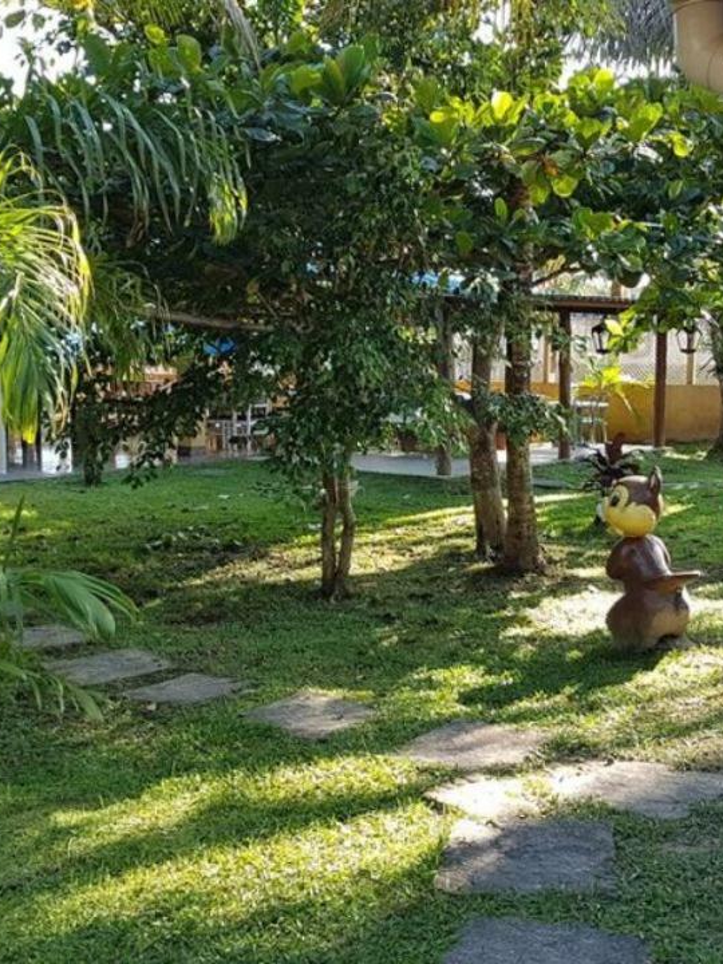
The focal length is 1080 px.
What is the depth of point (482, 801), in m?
3.584
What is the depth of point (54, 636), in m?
5.828
